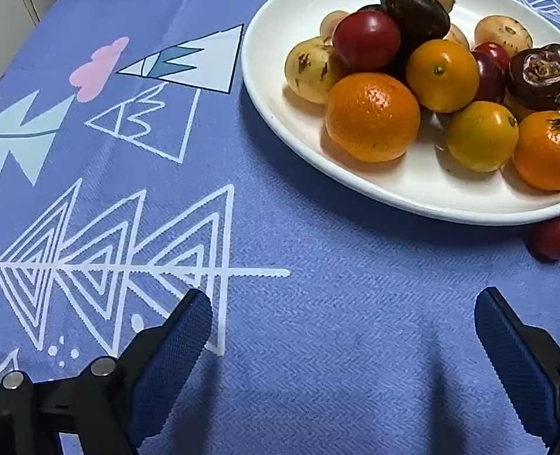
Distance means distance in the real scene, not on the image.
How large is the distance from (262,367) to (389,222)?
0.09 meters

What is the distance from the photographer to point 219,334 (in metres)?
0.16

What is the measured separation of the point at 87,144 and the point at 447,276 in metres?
0.24

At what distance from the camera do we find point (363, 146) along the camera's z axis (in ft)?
0.52

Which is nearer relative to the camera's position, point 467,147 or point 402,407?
point 402,407

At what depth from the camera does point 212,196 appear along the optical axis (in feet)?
0.63

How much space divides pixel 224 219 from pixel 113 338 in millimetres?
84

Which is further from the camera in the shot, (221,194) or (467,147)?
(221,194)

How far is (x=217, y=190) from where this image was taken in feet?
0.63

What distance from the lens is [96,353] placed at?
155mm

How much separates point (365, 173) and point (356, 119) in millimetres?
32

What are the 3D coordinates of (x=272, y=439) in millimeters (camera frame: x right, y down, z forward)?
(-7, 89, 133)

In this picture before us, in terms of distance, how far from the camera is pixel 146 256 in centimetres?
17.8

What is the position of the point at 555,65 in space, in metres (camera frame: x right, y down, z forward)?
(0.152, -0.090, 0.143)

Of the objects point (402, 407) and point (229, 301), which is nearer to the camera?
point (402, 407)

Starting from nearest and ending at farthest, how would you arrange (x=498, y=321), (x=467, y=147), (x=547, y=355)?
(x=547, y=355) → (x=498, y=321) → (x=467, y=147)

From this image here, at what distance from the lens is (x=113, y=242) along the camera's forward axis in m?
0.18

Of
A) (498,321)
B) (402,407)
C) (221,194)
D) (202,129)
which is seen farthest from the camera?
(202,129)

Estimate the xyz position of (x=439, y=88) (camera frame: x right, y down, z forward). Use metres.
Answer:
(0.073, -0.064, 0.146)

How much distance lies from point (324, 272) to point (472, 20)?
25.3 centimetres

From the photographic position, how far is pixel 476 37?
0.20 m

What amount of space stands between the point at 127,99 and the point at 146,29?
0.343 feet

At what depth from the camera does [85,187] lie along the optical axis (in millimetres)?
203
